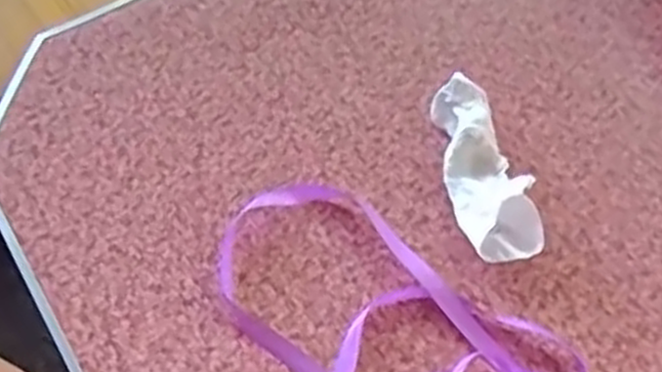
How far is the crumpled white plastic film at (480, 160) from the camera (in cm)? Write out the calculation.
Opposite edges: (456, 71), (517, 260)
Real span ≈ 10.9 cm
Span in pixels = √((517 − 456)² + (260 − 71)²) = 199 px
Focal length ≈ 810 px
Depth = focal length × real span / span in pixels = 810 × 10.9 / 199 = 44.4 cm
